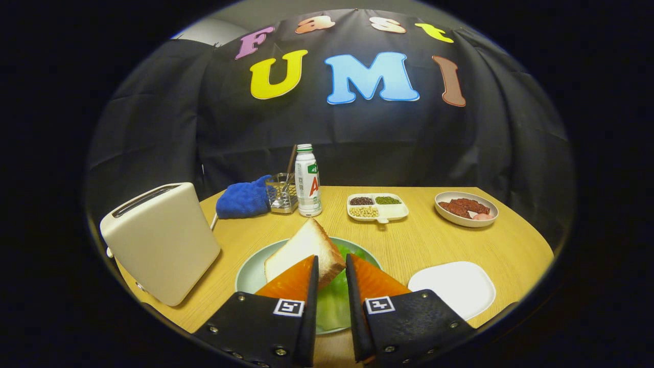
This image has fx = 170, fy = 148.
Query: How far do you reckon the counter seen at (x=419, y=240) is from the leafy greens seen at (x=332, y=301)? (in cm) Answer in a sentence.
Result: The 3D distance between the counter seen at (x=419, y=240) and the leafy greens seen at (x=332, y=301) comes to 22.8 centimeters.
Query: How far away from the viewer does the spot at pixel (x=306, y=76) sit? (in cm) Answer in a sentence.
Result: The camera is separated from the spot at pixel (x=306, y=76) by 54.4 centimeters.
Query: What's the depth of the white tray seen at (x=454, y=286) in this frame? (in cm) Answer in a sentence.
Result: From where the picture was taken, the white tray seen at (x=454, y=286) is about 14.9 centimeters away.
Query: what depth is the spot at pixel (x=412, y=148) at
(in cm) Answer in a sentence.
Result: Measured from the camera, the spot at pixel (x=412, y=148) is 57.6 centimeters away.
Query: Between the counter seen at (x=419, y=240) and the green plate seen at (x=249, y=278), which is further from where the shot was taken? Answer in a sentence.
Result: Comparing the green plate seen at (x=249, y=278) with the counter seen at (x=419, y=240), the object at greater depth is the counter.
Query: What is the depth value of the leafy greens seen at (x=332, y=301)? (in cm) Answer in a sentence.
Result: The leafy greens seen at (x=332, y=301) appear at a camera distance of 15.6 centimeters.
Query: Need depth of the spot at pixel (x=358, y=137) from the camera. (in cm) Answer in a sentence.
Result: The camera sees the spot at pixel (x=358, y=137) at a depth of 59.8 centimeters.
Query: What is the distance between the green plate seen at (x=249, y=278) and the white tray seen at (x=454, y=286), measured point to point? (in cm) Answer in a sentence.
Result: In the real scene, the green plate seen at (x=249, y=278) and the white tray seen at (x=454, y=286) are separated by 29.9 centimeters, point to point.
